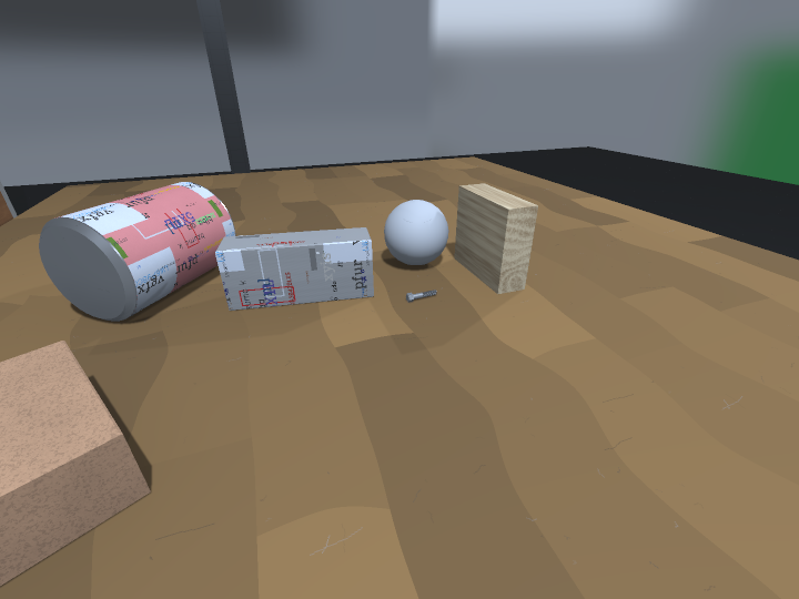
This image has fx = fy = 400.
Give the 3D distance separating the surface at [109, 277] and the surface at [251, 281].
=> 8 cm
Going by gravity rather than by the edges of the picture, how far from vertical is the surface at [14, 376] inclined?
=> 90 degrees
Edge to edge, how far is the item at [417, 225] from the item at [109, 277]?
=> 13 cm
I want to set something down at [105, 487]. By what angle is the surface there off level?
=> 90 degrees
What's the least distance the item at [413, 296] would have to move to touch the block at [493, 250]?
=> 5 cm
